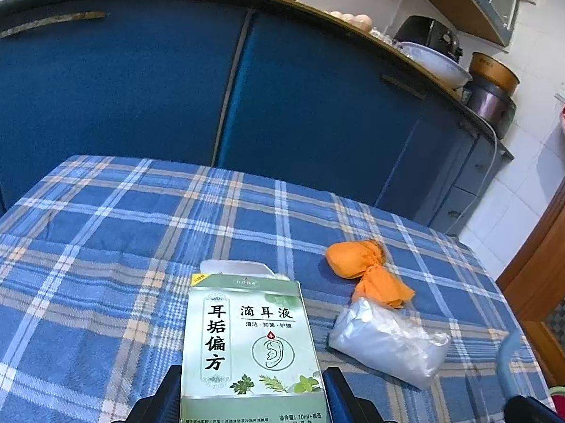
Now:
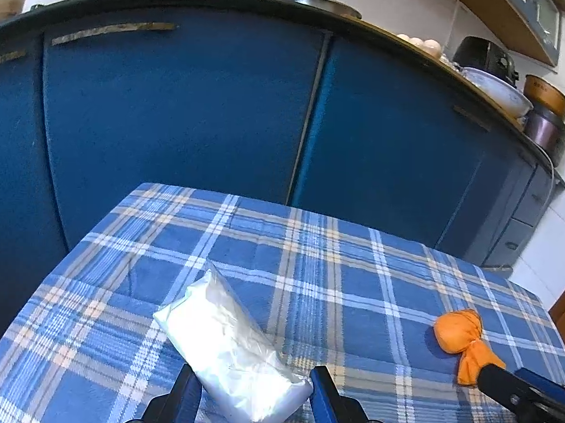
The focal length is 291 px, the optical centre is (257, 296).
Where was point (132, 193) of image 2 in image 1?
[61, 165]
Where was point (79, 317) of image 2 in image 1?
[4, 261]
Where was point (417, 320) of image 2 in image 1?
[313, 251]
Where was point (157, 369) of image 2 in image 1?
[59, 291]
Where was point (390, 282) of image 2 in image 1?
[287, 221]
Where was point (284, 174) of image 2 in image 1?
[207, 143]
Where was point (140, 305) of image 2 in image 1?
[52, 246]
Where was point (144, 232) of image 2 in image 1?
[65, 193]
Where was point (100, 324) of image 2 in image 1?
[20, 263]
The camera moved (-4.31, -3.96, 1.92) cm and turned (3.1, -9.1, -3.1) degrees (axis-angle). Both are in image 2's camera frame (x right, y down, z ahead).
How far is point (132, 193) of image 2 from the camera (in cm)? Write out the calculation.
Same point in image 1: (61, 165)
Lens distortion: too large to triangulate
Estimated depth ≈ 27.3 cm
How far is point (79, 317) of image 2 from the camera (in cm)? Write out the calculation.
Same point in image 1: (4, 261)
Lens distortion: too large to triangulate
Estimated depth ≈ 15.9 cm
